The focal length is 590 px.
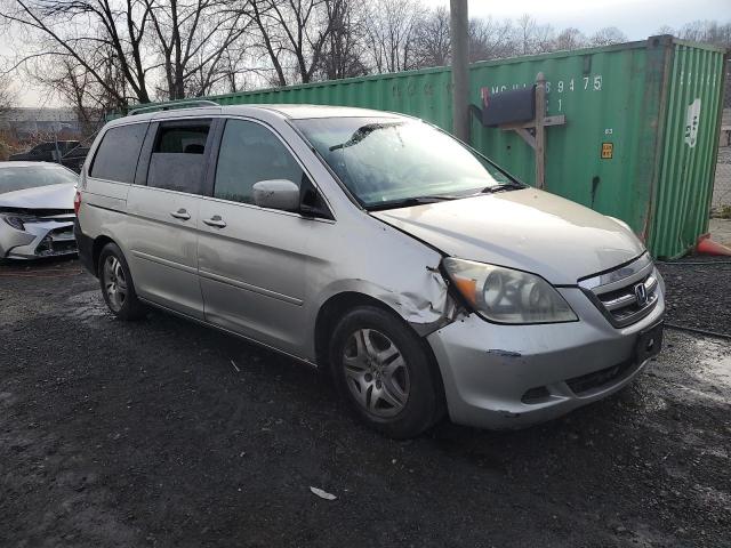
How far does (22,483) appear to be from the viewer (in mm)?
2850

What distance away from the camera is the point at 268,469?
114 inches

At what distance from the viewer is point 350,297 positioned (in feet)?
10.1

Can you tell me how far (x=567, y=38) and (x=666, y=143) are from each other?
52.3 metres

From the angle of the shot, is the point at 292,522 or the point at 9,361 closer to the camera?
the point at 292,522

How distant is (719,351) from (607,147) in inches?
115

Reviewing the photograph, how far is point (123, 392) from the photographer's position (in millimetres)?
3855

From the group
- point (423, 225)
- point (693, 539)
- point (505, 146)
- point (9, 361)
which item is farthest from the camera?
point (505, 146)

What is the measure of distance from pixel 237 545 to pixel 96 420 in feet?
5.03

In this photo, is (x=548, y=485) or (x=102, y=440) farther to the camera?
(x=102, y=440)

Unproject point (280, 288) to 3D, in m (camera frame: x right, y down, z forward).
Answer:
(-0.49, 0.08, 3.41)

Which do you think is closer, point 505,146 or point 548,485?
point 548,485

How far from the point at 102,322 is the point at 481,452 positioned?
3.87 meters

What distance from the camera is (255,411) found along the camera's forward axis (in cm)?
350

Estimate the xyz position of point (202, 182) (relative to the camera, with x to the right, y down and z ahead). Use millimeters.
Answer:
(-1100, -622, 3994)

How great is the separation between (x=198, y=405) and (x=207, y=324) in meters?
0.70

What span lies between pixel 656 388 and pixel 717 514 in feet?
4.06

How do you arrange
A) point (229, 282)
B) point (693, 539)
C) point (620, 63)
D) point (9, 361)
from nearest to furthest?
1. point (693, 539)
2. point (229, 282)
3. point (9, 361)
4. point (620, 63)

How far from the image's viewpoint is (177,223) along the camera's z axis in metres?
4.12

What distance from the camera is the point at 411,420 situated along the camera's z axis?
292 cm

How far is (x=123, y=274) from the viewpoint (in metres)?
5.00

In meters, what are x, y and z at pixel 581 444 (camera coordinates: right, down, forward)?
(1.10, 0.87, 3.00)

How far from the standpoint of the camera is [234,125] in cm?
390
